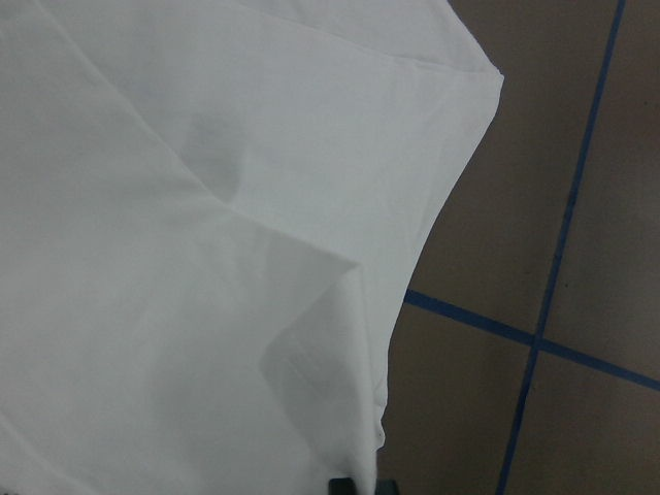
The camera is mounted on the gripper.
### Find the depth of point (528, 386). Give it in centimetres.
Estimated at 40.5 cm.

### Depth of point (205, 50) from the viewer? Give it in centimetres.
It's 25.7 cm away.

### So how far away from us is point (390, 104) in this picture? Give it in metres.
0.319 m or so.

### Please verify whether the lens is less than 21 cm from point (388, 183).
nope

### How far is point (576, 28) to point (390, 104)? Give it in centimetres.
About 22.7 cm.

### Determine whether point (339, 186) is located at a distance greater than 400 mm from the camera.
nope

